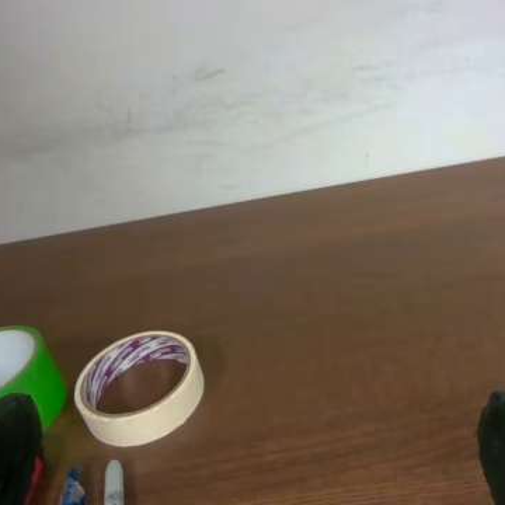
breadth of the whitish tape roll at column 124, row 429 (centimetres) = 8
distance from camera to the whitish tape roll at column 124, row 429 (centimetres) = 30
